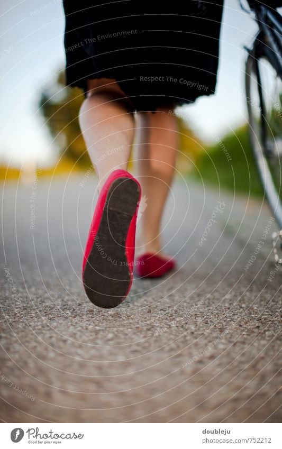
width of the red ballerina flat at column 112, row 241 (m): 0.079
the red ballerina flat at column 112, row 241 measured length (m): 0.230
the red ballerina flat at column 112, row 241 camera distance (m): 1.022
